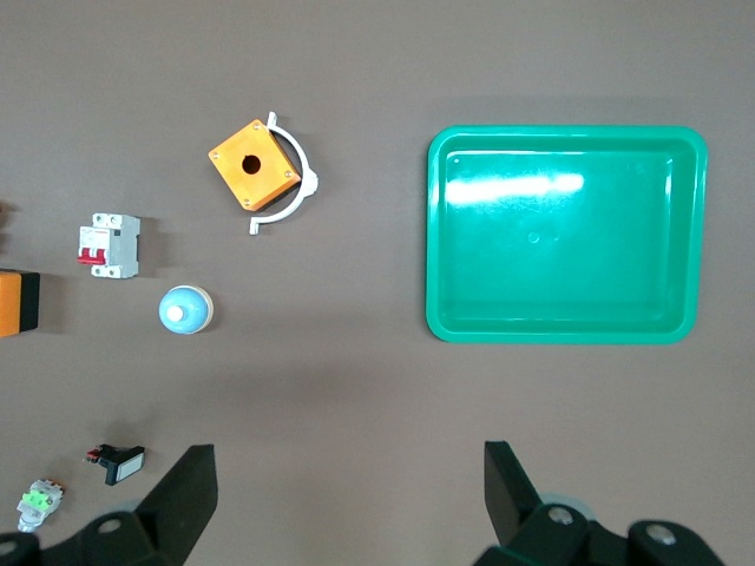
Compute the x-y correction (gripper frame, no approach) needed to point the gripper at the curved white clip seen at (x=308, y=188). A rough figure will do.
7 centimetres left, 13 centimetres up
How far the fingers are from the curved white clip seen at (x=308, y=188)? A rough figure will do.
44 centimetres
